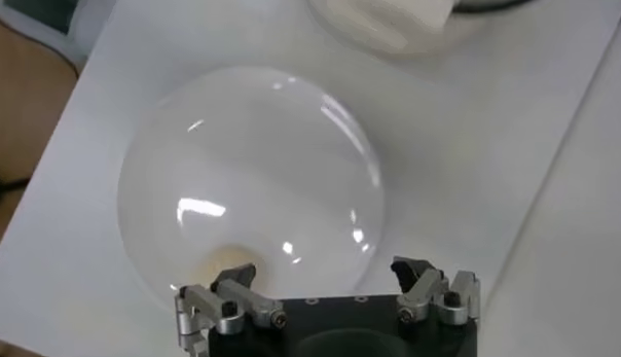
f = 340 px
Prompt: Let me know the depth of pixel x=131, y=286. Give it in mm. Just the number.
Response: 406

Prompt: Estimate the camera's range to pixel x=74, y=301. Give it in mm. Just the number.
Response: 398

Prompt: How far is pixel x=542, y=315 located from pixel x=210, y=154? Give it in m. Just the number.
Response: 0.516

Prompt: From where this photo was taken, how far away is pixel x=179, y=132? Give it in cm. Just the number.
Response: 40.0

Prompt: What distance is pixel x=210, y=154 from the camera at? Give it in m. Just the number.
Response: 0.409

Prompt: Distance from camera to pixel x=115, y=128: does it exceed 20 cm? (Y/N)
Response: Y

